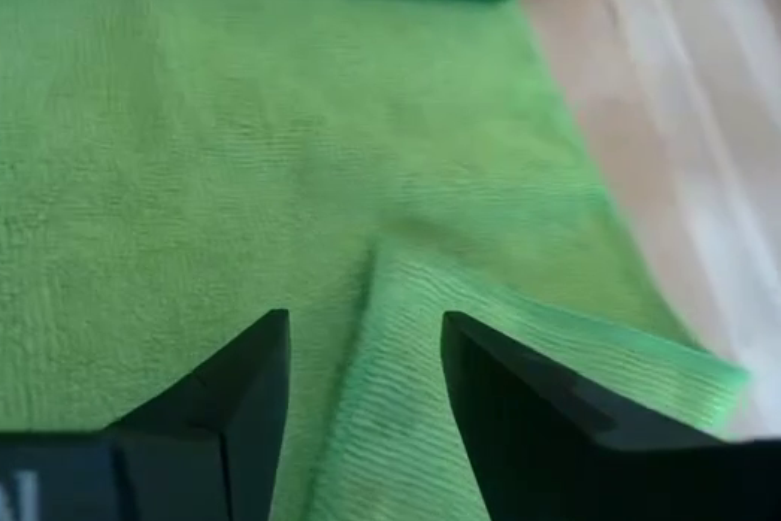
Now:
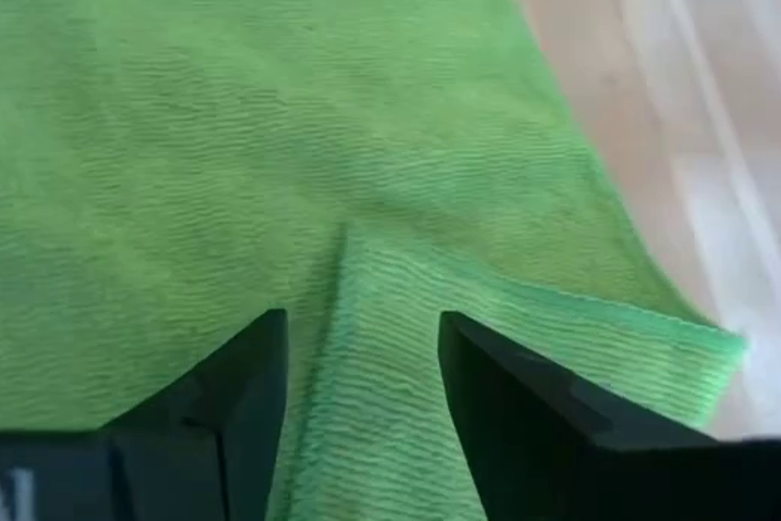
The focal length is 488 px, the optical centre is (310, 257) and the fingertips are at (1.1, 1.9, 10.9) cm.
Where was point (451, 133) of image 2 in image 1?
[476, 164]
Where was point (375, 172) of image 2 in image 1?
[408, 194]
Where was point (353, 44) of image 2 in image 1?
[393, 79]
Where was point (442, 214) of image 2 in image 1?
[467, 238]
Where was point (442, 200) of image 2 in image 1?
[466, 226]
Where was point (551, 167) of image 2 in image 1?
[568, 202]
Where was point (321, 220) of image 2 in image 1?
[356, 234]
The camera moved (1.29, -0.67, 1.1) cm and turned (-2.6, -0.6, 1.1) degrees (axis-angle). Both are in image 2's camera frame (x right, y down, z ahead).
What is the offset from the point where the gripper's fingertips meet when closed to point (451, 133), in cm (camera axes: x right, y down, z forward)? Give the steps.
In image 1: (476, 164)
Lens distortion: small
With the camera's turn undone = (476, 164) rotated by (2.6, 0.6, -1.1) degrees = (481, 137)
Shift in x = 481 - 451 = 30 px
Pixels from centre = 481 - 310 = 171 px
Depth = (focal length × move right - pixels from centre × move ahead) / shift = (488 × 1.29 - 171 × 1.1) / 30 = (629.52 - 188.1) / 30 = 441.42 / 30 = 14.7 cm
Right of the camera = (x - centre x) × depth / focal length = (451 - 310) × 14.7 / 488 = 4.2 cm
Down from the camera = (y - centre y) × depth / focal length = (133 - 257) × 14.7 / 488 = -3.7 cm
Offset = (right, down, depth) - fingertips = (4.2, -3.7, 14.7) - (1.1, 1.9, 10.9) = (3.1, -5.6, 3.8) cm
If I closed now, would that point be between the fingertips? no
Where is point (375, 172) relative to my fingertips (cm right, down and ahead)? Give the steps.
In image 1: (408, 194)
Lens distortion: small
With the camera's turn undone = (408, 194) rotated by (2.6, 0.6, -1.1) degrees = (413, 169)
Shift in x = 413 - 375 = 38 px
Pixels from centre = 413 - 310 = 103 px
Depth = (focal length × move right - pixels from centre × move ahead) / shift = (488 × 1.29 - 103 × 1.1) / 38 = (629.52 - 113.3) / 38 = 516.22 / 38 = 13.6 cm
Right of the camera = (x - centre x) × depth / focal length = (375 - 310) × 13.6 / 488 = 1.8 cm
Down from the camera = (y - centre y) × depth / focal length = (172 - 257) × 13.6 / 488 = -2.4 cm
Offset = (right, down, depth) - fingertips = (1.8, -2.4, 13.6) - (1.1, 1.9, 10.9) = (0.7, -4.3, 2.7) cm
If I closed now, would that point be between the fingertips? no
